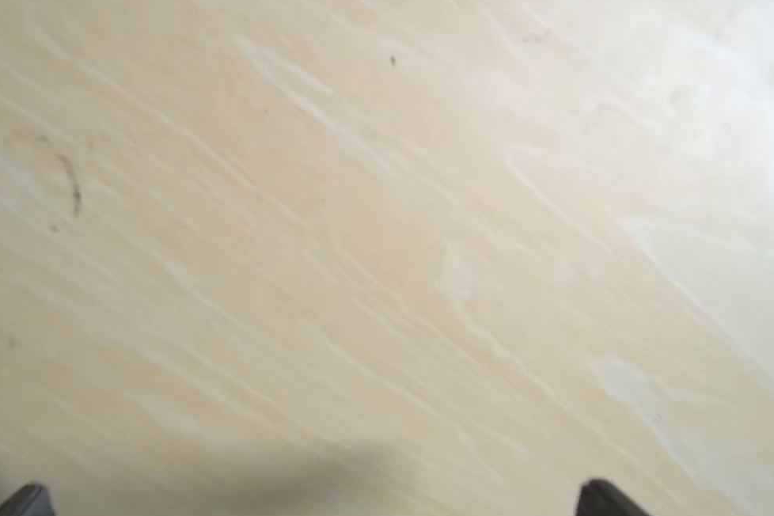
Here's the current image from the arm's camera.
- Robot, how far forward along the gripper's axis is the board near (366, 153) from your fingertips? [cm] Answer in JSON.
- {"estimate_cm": 5.9}
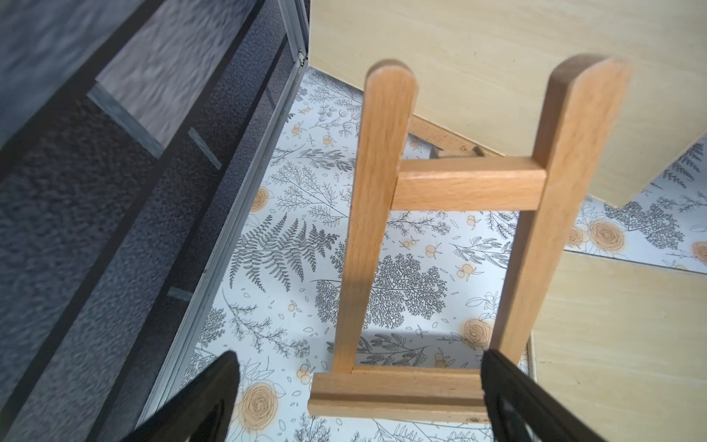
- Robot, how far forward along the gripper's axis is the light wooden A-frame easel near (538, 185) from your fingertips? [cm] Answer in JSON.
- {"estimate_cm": 3.6}
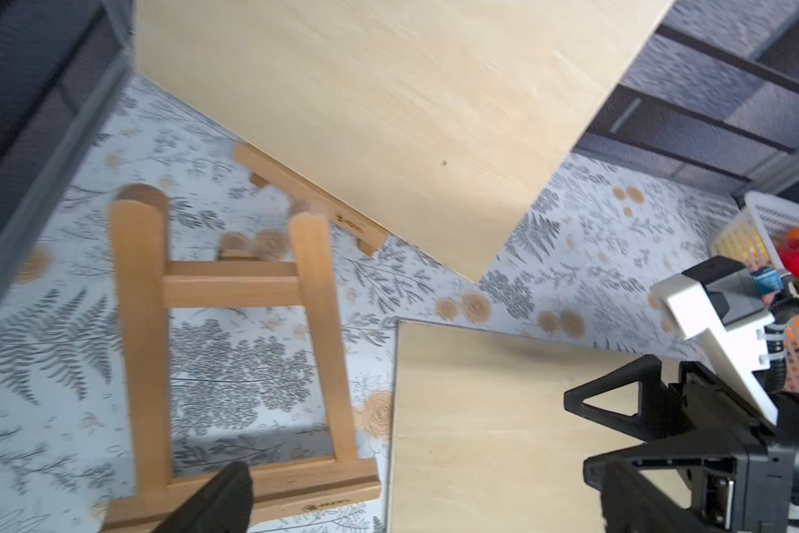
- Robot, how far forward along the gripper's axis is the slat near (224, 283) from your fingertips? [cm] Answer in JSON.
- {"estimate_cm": 9.3}
